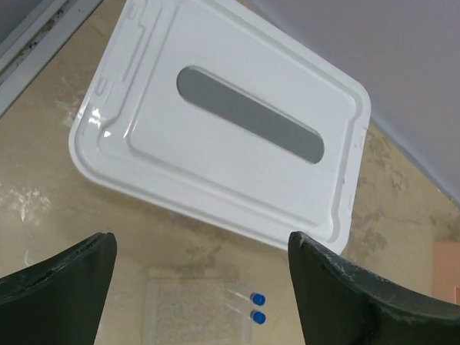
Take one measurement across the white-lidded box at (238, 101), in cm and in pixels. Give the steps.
Actual size ≈ 20.3 cm
Endpoints: (197, 219), (267, 21)
Size in the image = sqrt((267 - 197)^2 + (219 - 21)^2) = 210 px
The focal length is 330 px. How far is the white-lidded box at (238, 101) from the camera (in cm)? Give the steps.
Distance from the camera = focal length * actual size / size in the image = 330 * 20.3 / 210 = 31.9 cm
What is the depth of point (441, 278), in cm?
63.0
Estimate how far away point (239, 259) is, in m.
0.465
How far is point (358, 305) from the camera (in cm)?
7.6
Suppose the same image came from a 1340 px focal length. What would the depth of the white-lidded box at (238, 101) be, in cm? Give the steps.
Distance from the camera = focal length * actual size / size in the image = 1340 * 20.3 / 210 = 129.5 cm
